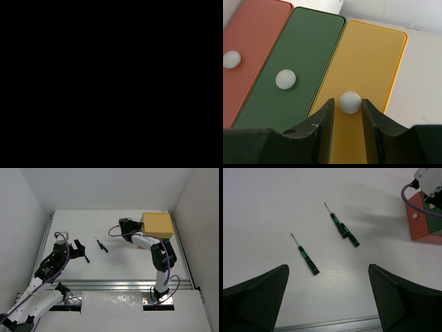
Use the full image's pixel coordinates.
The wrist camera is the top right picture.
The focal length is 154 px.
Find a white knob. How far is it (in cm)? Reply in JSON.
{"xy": [285, 78], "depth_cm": 15.7}
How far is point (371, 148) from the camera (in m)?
0.09
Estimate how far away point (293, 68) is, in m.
0.17
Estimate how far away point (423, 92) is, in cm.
52.1
